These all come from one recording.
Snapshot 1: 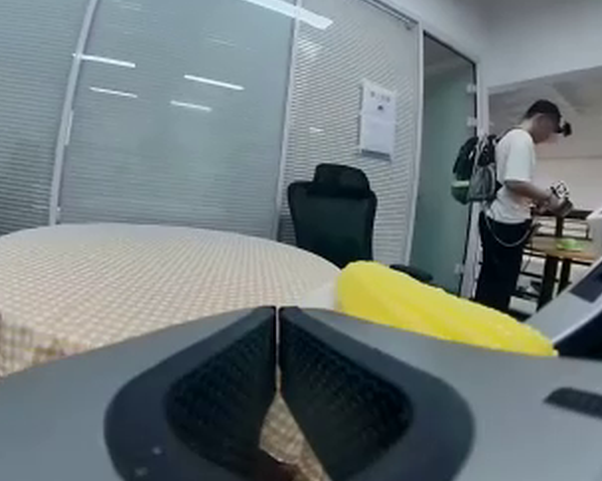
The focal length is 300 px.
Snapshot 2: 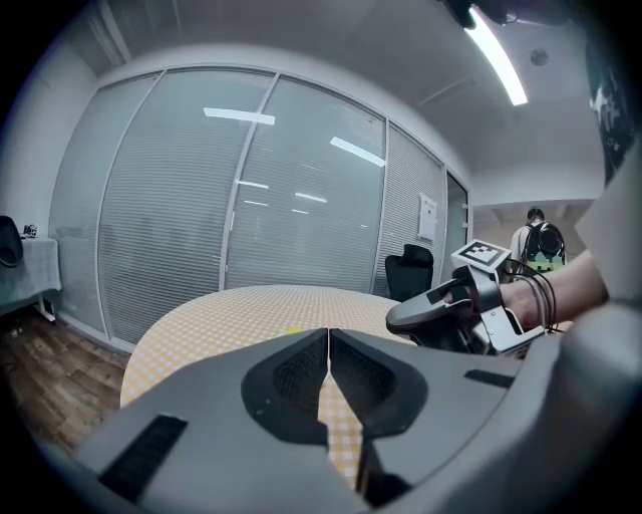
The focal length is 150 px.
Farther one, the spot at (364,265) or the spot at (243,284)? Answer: The more distant is the spot at (364,265).
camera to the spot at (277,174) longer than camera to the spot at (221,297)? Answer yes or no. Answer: yes
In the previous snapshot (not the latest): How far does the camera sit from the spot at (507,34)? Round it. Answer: About 2.2 m from the camera.
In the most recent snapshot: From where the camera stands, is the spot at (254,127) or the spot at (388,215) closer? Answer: The spot at (254,127) is nearer.
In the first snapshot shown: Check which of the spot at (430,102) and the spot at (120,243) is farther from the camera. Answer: Looks like the spot at (430,102).
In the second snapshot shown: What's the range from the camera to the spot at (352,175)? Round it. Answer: It's roughly 1.1 m from the lens.
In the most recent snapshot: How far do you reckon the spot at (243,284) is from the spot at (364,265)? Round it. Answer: Around 0.9 m, point to point.
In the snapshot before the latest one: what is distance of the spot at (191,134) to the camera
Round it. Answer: Around 1.3 m.
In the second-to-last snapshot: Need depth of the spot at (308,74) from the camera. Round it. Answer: 1.6 m.
